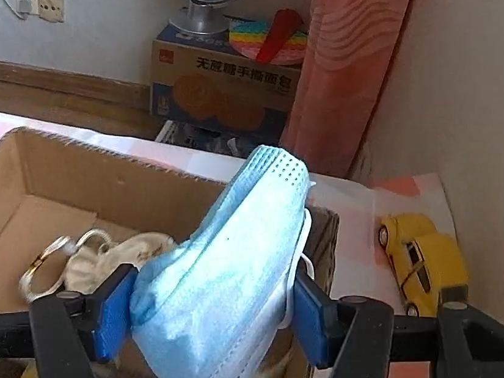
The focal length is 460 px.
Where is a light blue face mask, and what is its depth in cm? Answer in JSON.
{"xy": [229, 278], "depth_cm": 12.3}
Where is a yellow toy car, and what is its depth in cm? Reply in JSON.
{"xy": [424, 259], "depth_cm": 29.5}
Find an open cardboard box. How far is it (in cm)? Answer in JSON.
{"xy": [83, 168], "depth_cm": 30.6}
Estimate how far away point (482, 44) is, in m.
0.382
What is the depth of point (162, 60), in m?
1.002
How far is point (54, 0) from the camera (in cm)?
120.9
